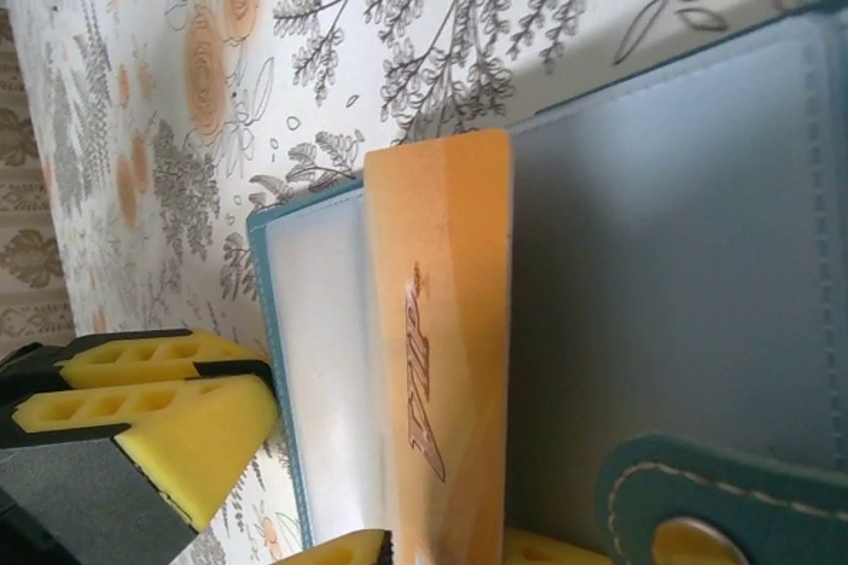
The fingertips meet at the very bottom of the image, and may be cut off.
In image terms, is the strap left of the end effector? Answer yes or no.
No.
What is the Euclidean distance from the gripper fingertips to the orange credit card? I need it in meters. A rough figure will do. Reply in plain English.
Measured from the fingertips, the orange credit card is 0.06 meters away.
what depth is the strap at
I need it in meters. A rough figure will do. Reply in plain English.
The estimated depth of the strap from the camera is 0.04 meters.
